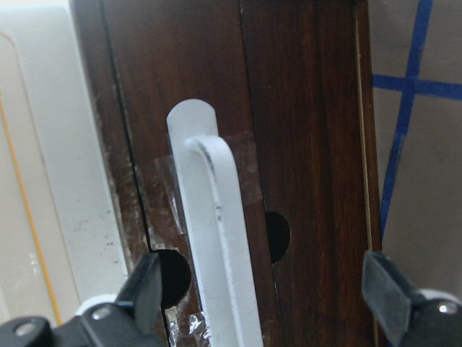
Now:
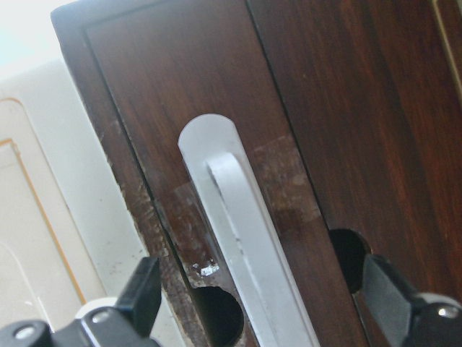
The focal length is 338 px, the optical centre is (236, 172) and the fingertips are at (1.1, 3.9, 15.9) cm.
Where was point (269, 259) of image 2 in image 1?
[238, 226]
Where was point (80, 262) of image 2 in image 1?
[45, 217]
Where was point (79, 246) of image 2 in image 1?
[48, 200]
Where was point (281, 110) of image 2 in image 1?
[249, 110]
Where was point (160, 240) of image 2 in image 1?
[133, 203]
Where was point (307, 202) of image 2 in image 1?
[255, 187]
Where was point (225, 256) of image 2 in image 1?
[188, 223]
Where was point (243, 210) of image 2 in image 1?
[227, 184]
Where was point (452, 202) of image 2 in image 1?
[344, 202]
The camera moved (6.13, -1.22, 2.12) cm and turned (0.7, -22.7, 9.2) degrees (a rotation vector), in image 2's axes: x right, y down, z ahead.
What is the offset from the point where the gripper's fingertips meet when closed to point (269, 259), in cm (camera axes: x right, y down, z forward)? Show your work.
In image 1: (238, 226)
Lens distortion: small
With the camera's turn undone = (238, 226) rotated by (-0.7, 22.7, -9.2) degrees = (390, 223)
Shift in x = 390 - 269 = 121 px
Pixels from centre = 390 - 236 = 154 px
Depth = (focal length * move right - pixels from centre * move ahead) / shift = (338 * 6.13 - 154 * 2.12) / 121 = (2071.94 - 326.48) / 121 = 1745.46 / 121 = 14.4 cm
Right of the camera = (x - centre x) * depth / focal length = (269 - 236) * 14.4 / 338 = 1.4 cm
Down from the camera = (y - centre y) * depth / focal length = (259 - 172) * 14.4 / 338 = 3.7 cm
Offset = (right, down, depth) - fingertips = (1.4, 3.7, 14.4) - (1.1, 3.9, 15.9) = (0.3, -0.2, -1.5) cm
If I closed now, would that point be between the fingertips? yes
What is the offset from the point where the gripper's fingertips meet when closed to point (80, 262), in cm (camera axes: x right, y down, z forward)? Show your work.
In image 1: (45, 217)
Lens distortion: small
With the camera's turn undone = (45, 217) rotated by (-0.7, 22.7, -9.2) degrees = (204, 232)
Shift in x = 204 - 80 = 124 px
Pixels from centre = 204 - 236 = -32 px
Depth = (focal length * move right - pixels from centre * move ahead) / shift = (338 * 6.13 - (-32) * 2.12) / 124 = (2071.94 - (-67.84)) / 124 = 2139.78 / 124 = 17.3 cm
Right of the camera = (x - centre x) * depth / focal length = (80 - 236) * 17.3 / 338 = -8.0 cm
Down from the camera = (y - centre y) * depth / focal length = (262 - 172) * 17.3 / 338 = 4.6 cm
Offset = (right, down, depth) - fingertips = (-8.0, 4.6, 17.3) - (1.1, 3.9, 15.9) = (-9.1, 0.7, 1.4) cm
If I closed now, would that point be between the fingertips? no
